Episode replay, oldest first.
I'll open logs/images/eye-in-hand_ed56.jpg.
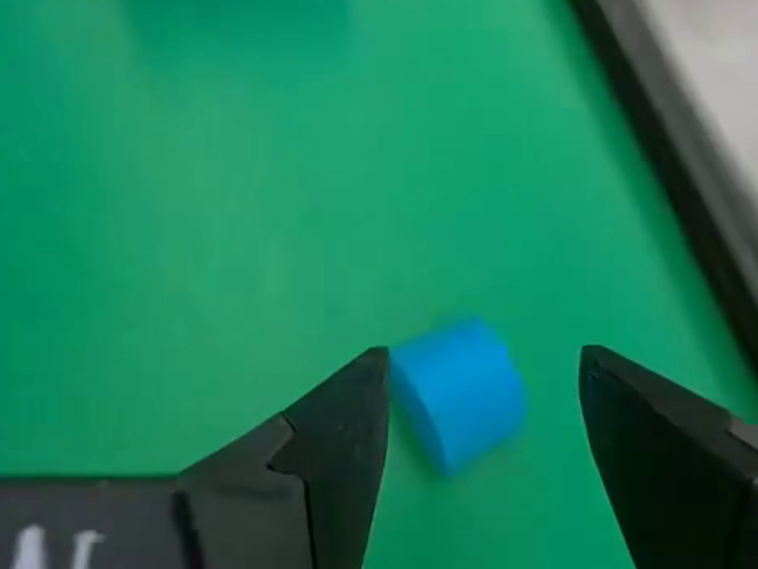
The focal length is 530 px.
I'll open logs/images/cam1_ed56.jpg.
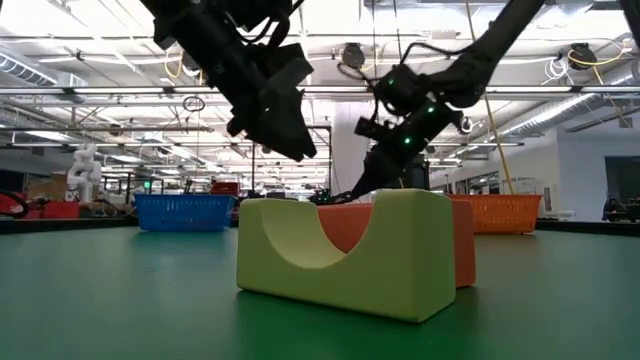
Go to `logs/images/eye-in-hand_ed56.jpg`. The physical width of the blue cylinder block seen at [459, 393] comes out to 35 mm.
